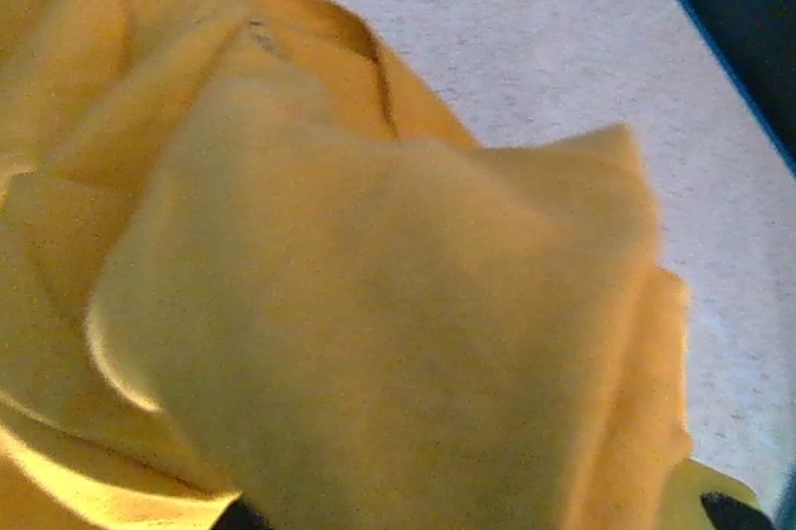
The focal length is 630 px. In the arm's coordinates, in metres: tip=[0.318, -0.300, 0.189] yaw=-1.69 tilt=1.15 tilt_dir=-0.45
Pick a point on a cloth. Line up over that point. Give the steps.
Cloth: pixel (268, 282)
Spot straight below the gripper: (496, 422)
Error right in the picture ~ -0.034 m
Error up in the picture ~ 0.018 m
Picture right, in the arm's axes = (cos(yaw), sin(yaw)) = (cos(-1.69), sin(-1.69)) = (-0.119, -0.993)
Picture up, in the arm's axes = (-sin(yaw), cos(yaw)) = (0.993, -0.119)
Move = error right * picture right + error up * picture up = -0.034 * (-0.119, -0.993) + 0.018 * (0.993, -0.119) = (0.022, 0.032) m
Goal = tip + move = (0.318, -0.300) + (0.022, 0.032) = (0.340, -0.268) m
Length of the move = sqrt(0.022**2 + 0.032**2) = 0.039 m
Lined up to begin with (within 0.02 m)? 0.039 >= 0.02, so no
